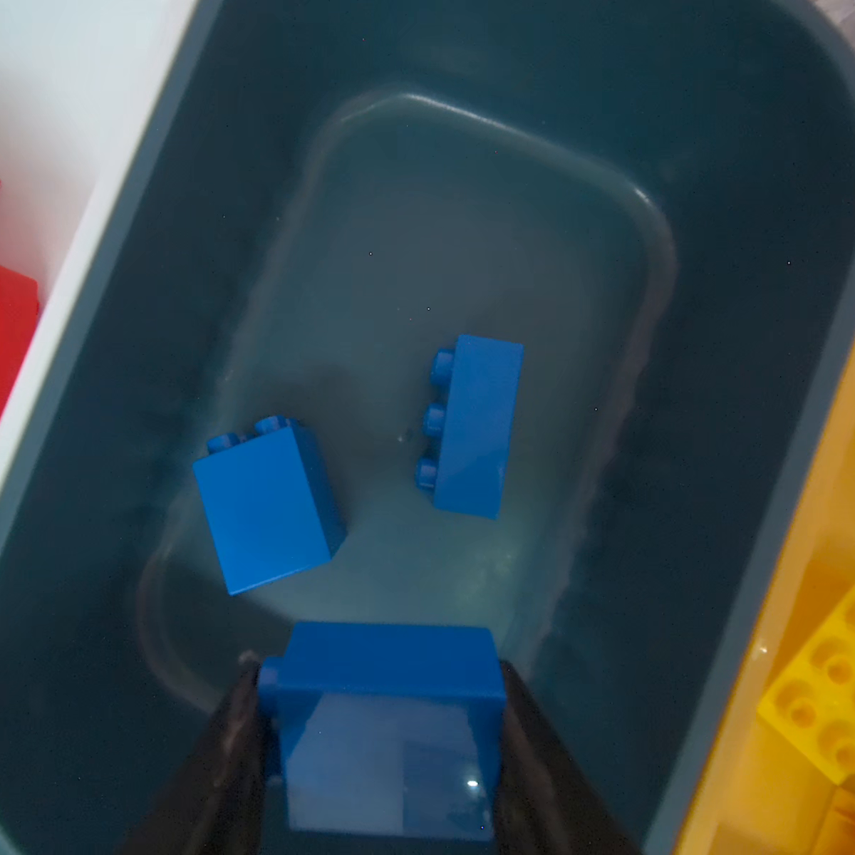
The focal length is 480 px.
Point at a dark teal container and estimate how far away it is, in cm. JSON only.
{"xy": [845, 221], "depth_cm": 11.0}
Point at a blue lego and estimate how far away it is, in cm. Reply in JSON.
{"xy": [389, 729], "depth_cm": 7.9}
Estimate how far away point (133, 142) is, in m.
0.111
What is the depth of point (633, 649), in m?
0.127
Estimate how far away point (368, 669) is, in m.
0.083
